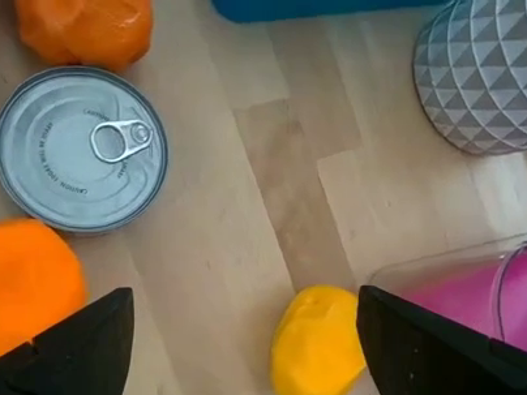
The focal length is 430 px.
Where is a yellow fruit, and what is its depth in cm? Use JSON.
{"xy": [318, 364], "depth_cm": 23.3}
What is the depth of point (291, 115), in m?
0.30
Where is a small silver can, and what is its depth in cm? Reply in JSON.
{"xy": [80, 150], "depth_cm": 21.6}
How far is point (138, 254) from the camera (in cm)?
25.2
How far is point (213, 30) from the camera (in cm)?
28.4
